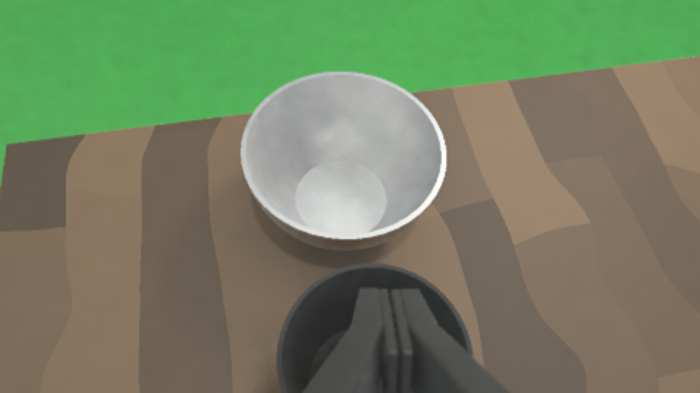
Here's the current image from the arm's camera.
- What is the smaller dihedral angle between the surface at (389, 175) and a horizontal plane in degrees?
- 52 degrees
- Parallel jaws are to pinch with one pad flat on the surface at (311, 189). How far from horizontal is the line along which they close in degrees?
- 90 degrees
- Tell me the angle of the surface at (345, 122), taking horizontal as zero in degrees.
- 63 degrees
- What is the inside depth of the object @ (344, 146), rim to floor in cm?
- 5 centimetres
